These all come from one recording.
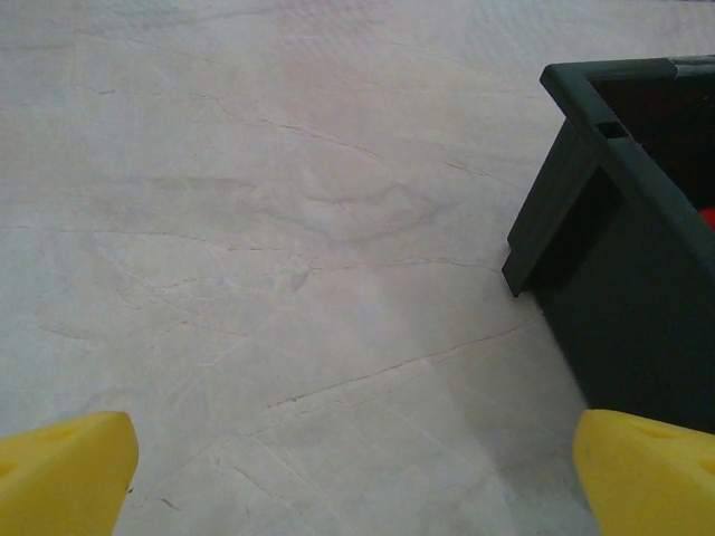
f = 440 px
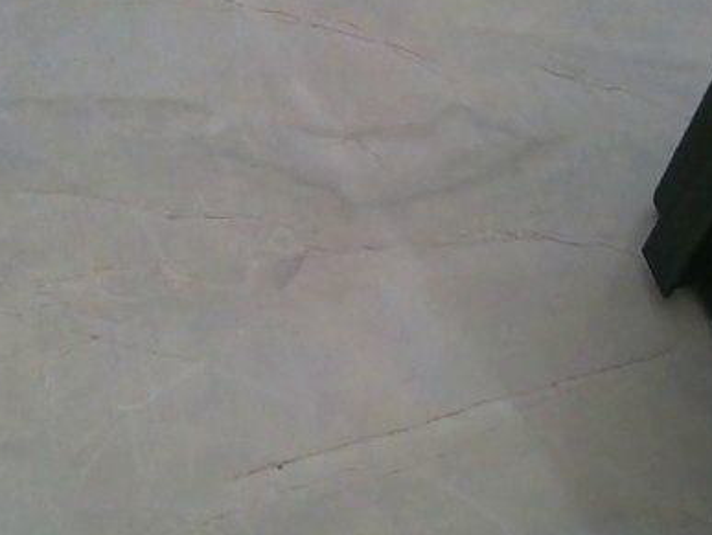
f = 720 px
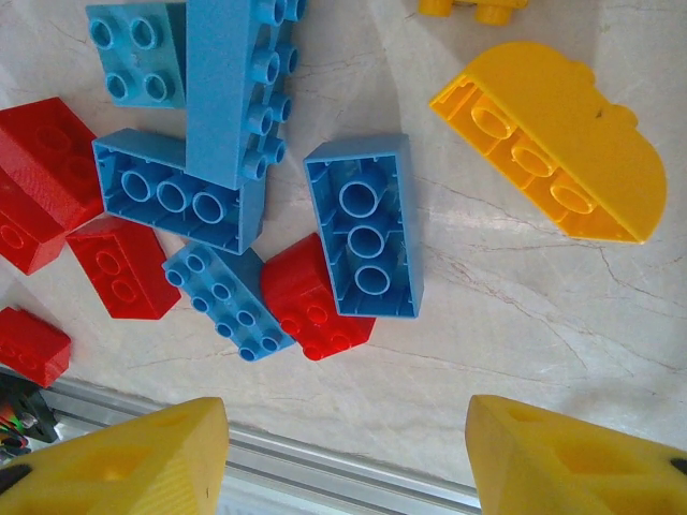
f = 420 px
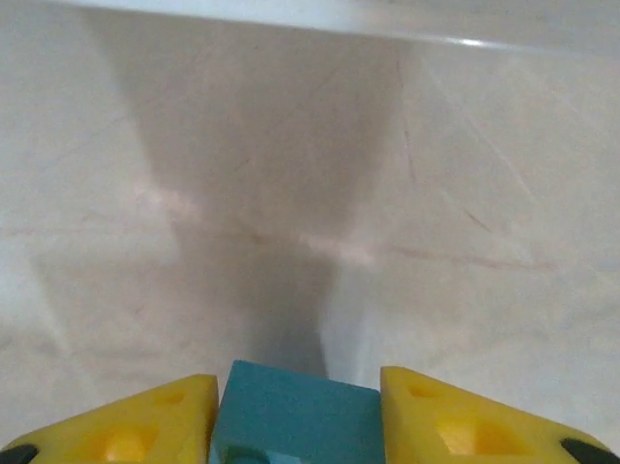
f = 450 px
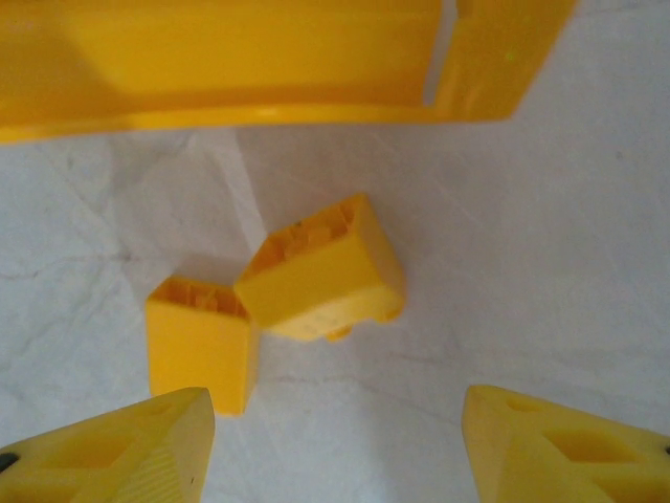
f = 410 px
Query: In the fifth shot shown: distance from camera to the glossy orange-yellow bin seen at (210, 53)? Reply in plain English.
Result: 2.6 inches from the camera.
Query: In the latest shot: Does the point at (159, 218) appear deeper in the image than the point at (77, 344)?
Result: No
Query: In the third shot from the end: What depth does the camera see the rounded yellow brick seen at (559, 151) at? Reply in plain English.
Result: Approximately 4.0 inches.
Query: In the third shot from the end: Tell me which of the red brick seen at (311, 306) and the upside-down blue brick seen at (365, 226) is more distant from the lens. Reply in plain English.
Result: The red brick is further away.
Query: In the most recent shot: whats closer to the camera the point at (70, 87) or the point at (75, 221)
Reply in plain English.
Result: The point at (70, 87), it seems.
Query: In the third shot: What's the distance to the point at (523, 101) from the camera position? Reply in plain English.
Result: About 3.9 inches.
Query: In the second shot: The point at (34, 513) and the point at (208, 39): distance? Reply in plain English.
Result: Estimated: 5.9 inches.
